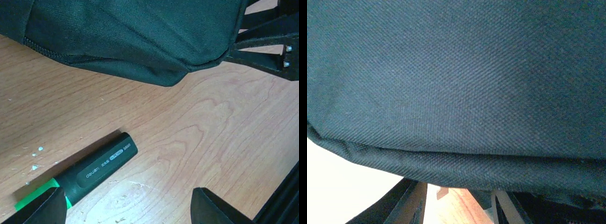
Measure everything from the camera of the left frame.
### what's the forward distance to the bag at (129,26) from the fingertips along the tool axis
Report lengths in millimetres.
61mm.

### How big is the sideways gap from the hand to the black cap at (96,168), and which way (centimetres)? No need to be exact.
3cm left.

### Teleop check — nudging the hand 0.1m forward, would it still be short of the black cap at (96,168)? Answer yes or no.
No.

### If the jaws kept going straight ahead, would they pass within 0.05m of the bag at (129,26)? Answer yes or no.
No.

